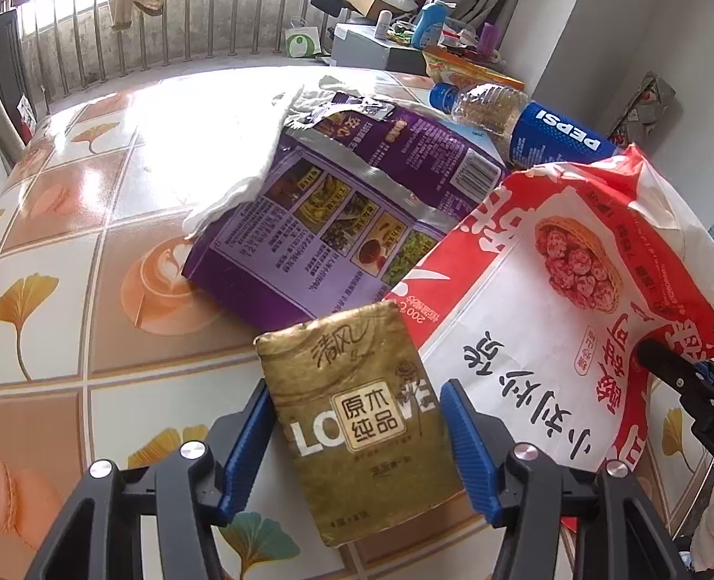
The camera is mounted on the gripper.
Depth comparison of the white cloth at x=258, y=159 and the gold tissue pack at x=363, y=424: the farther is the white cloth.
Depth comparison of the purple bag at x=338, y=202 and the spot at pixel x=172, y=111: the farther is the spot at pixel x=172, y=111.
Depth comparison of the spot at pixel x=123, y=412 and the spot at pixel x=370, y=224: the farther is the spot at pixel x=370, y=224.
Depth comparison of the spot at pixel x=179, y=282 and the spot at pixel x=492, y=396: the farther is the spot at pixel x=179, y=282.
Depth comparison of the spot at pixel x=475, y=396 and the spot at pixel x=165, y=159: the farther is the spot at pixel x=165, y=159.
